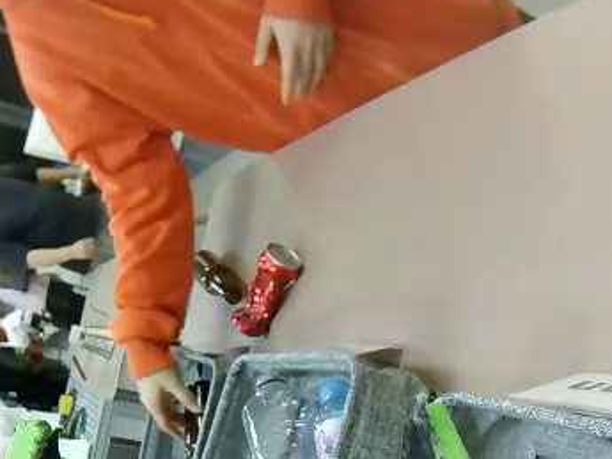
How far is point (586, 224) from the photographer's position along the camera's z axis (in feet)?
1.46

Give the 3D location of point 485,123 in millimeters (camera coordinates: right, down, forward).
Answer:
(167, -99, 581)

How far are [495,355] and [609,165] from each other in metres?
0.17

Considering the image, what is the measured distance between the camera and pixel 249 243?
101.4cm

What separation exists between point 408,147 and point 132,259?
455 mm

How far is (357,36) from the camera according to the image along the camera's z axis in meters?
0.83

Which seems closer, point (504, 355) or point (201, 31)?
point (504, 355)

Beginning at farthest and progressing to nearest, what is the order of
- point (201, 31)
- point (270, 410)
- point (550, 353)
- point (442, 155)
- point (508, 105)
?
point (201, 31), point (270, 410), point (442, 155), point (508, 105), point (550, 353)

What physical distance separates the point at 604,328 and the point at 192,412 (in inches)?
25.44

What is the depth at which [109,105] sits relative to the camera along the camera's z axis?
885 mm

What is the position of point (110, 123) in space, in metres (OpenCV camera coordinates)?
(-0.277, -0.156, 0.896)

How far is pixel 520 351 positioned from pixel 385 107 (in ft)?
1.22

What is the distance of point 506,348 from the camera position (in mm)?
480

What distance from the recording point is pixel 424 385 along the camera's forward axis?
52.2 centimetres

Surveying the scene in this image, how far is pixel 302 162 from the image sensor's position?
91.8 cm

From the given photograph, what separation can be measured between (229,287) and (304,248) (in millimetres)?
173

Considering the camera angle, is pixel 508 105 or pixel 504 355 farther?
pixel 508 105

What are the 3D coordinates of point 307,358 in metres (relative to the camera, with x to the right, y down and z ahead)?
(0.003, 0.120, 0.594)

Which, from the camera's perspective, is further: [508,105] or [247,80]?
[247,80]

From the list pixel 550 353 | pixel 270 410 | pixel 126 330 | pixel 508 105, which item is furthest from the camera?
pixel 126 330

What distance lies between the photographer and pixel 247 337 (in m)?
0.92

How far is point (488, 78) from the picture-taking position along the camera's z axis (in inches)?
23.33

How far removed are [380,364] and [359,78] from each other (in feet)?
1.40
